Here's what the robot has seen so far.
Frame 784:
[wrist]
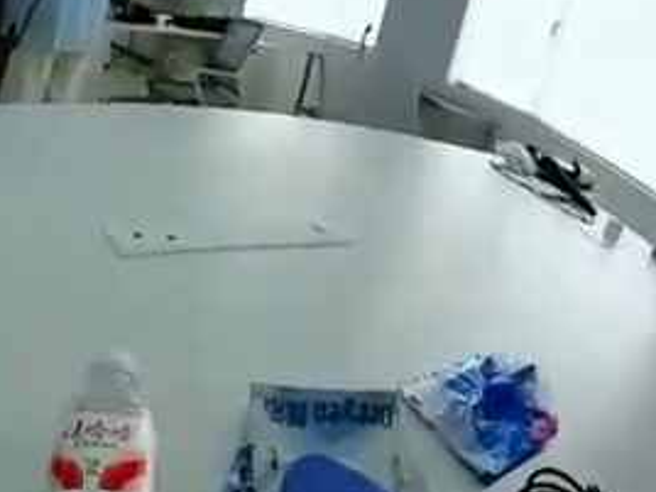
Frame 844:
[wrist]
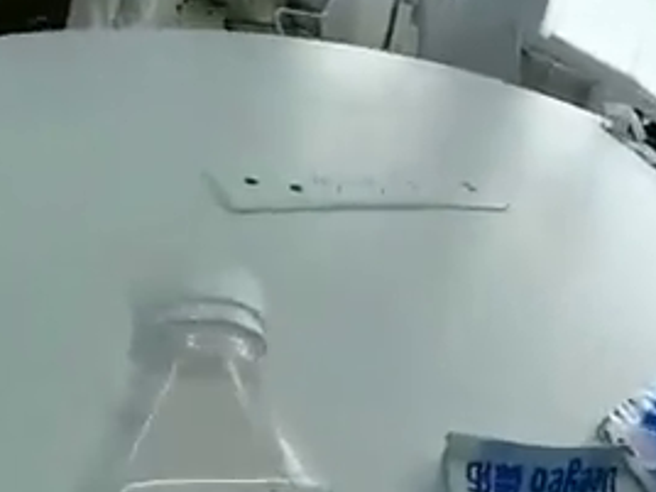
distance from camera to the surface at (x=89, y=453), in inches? 6.7 inches
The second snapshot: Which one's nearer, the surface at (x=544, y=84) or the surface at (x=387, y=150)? The surface at (x=387, y=150)
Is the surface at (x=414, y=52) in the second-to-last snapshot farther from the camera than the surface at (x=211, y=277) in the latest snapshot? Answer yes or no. Yes
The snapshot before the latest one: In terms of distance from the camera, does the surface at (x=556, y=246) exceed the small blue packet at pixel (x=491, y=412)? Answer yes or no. Yes
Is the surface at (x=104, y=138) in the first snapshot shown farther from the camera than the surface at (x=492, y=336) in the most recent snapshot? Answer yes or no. Yes
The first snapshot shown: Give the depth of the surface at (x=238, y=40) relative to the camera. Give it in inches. 126.8 inches
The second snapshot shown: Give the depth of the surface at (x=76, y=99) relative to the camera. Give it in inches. 18.1 inches
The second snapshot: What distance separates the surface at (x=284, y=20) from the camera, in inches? 119.0 inches
